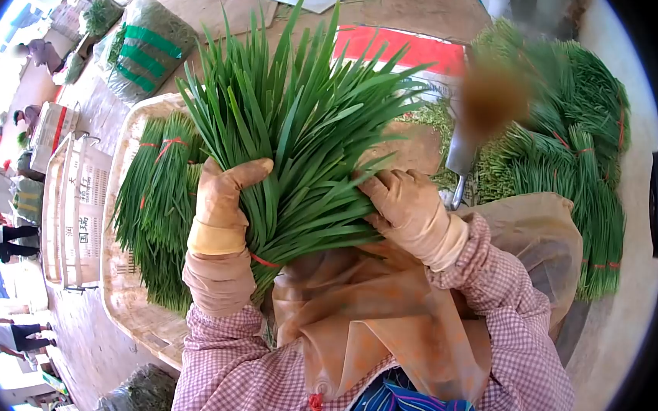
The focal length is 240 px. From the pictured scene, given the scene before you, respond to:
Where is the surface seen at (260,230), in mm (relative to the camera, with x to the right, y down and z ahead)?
(-77, 28, 256)

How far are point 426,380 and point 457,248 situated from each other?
147 millimetres

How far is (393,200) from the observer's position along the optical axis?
242 millimetres

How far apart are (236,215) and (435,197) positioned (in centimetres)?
21.9

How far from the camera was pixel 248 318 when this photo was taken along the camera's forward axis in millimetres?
277

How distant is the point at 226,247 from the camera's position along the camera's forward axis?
23.3 cm

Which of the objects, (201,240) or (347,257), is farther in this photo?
(347,257)

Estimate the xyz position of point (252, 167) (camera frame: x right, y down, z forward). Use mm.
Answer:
(-73, -37, 215)

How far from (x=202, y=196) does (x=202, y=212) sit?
1.6 cm

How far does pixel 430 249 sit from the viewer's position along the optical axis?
248 mm

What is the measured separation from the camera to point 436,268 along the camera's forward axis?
0.253 meters

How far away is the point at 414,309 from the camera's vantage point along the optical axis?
0.288m

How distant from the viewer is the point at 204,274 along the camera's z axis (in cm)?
21.5

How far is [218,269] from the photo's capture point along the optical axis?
0.736ft

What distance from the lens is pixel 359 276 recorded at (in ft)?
1.107

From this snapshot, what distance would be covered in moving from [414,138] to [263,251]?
0.629 metres

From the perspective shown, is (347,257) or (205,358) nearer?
(205,358)

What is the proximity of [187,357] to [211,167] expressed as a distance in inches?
9.98

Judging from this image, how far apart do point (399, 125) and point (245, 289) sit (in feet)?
2.217

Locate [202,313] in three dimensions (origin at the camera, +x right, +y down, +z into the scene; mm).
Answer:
(-162, 142, 250)
